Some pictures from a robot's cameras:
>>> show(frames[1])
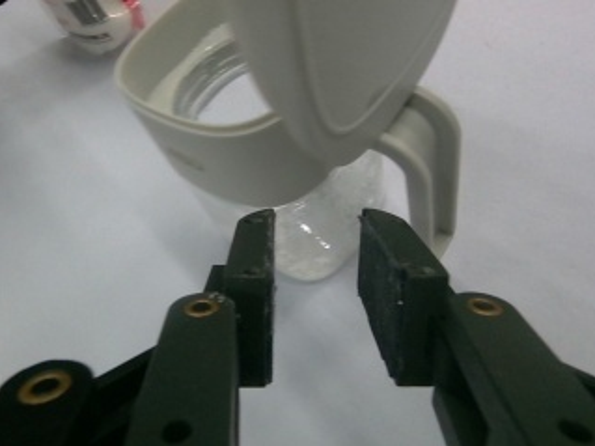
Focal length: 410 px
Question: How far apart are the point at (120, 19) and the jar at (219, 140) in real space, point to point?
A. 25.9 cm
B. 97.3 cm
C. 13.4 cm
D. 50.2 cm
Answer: A.

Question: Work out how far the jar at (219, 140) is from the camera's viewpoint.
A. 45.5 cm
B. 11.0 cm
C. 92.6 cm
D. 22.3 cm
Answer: B.

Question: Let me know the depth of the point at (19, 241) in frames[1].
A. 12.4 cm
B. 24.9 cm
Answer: B.

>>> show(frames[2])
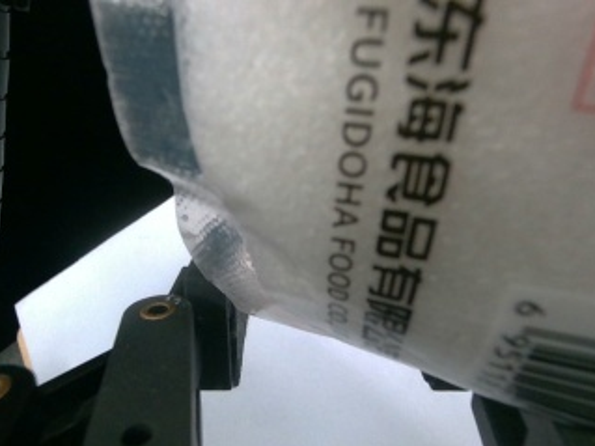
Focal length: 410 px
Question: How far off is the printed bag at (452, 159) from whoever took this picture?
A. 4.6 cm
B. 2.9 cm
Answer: A.

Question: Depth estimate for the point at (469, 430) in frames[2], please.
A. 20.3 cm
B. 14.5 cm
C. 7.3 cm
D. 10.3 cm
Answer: A.

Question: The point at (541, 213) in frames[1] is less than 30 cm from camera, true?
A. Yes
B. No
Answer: A.

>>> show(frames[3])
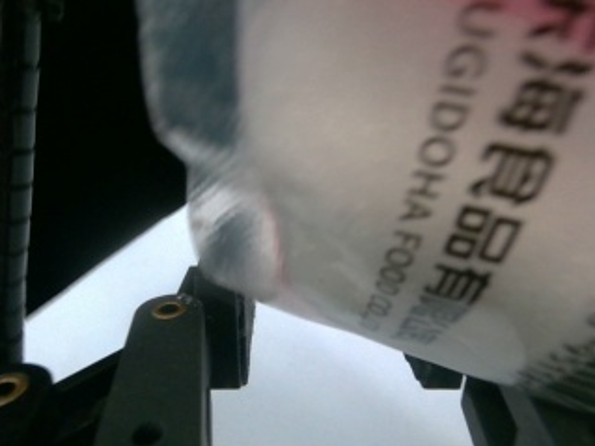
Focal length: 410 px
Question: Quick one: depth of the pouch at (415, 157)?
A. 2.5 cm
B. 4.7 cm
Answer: B.

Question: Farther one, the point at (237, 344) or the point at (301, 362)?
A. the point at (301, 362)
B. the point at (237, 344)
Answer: A.

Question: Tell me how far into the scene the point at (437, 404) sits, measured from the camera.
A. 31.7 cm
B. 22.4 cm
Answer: B.

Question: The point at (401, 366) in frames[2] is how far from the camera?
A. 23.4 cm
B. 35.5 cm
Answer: A.

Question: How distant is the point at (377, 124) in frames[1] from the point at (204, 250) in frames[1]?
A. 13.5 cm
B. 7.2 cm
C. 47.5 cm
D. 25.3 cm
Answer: A.

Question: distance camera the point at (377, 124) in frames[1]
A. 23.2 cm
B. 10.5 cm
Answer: B.

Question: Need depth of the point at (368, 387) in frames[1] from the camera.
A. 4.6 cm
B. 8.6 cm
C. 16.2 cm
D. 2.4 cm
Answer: C.

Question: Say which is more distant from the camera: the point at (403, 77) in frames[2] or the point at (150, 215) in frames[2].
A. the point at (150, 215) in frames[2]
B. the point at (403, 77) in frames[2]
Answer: A.

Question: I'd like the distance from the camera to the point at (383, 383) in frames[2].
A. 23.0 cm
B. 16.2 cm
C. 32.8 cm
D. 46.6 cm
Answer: A.

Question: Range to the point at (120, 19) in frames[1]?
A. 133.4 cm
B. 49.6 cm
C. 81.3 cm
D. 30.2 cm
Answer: D.

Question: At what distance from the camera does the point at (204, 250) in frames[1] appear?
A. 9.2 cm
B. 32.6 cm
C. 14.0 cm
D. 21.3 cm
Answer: D.

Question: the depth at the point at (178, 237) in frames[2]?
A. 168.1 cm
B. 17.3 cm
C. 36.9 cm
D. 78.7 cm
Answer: C.

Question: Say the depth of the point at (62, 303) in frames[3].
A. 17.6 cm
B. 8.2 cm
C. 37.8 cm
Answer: C.

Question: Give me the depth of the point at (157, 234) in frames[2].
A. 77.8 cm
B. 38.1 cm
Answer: B.

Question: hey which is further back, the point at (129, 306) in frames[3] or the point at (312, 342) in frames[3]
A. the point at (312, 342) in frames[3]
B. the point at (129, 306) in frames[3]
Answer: B.

